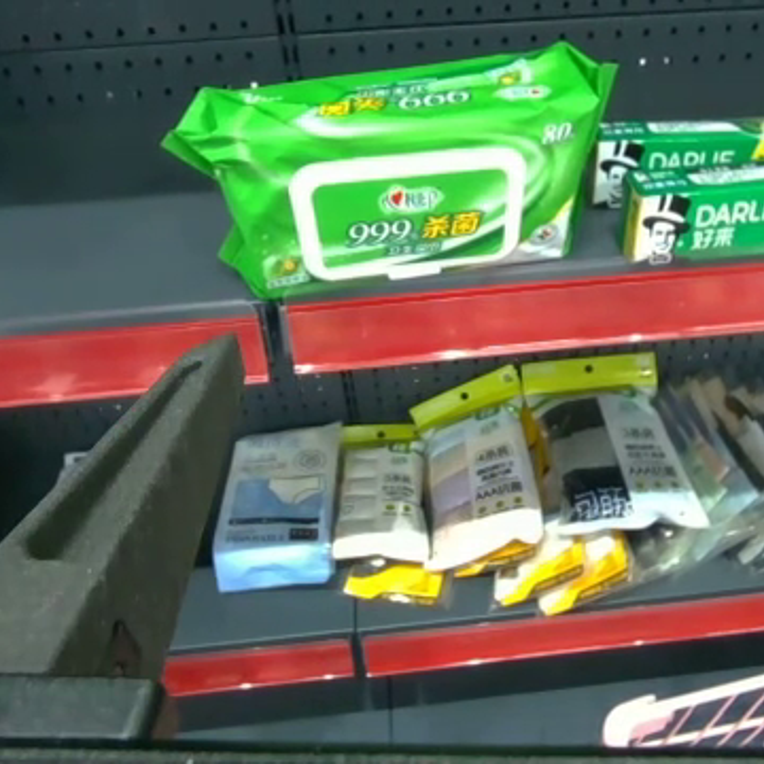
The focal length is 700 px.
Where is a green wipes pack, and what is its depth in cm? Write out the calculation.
Pixel: (395, 172)
Opposite edges: (226, 195), (592, 147)
Span in pixels = √((592 − 226)² + (195 − 147)²) = 369 px
Actual span ≈ 17.8 cm
Depth = focal length × actual span ÷ span in pixels = 700 × 17.8 ÷ 369 = 33.8 cm
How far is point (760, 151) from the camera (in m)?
0.425
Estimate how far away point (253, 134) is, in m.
0.309
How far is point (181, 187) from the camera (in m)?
0.494
